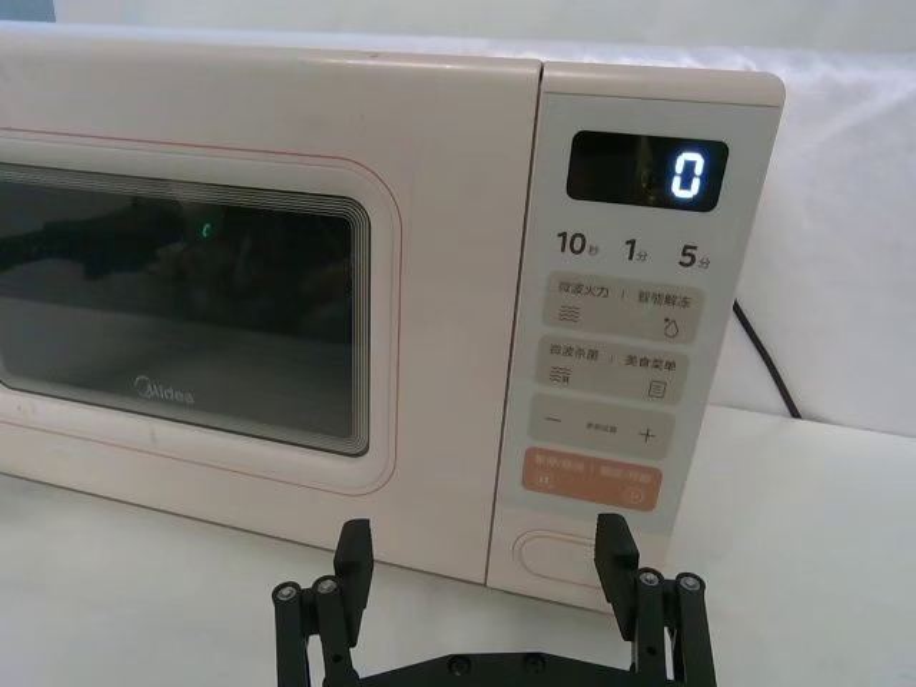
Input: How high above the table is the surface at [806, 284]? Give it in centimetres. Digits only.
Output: 12
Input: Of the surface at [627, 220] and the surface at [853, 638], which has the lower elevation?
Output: surface at [853, 638]
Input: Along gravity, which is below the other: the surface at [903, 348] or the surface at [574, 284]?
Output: surface at [903, 348]
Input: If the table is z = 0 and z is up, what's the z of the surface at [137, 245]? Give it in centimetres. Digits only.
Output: 17
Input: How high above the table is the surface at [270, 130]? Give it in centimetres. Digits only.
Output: 22
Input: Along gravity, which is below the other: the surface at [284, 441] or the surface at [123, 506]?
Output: surface at [123, 506]
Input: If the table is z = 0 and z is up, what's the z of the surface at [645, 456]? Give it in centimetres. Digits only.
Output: 11
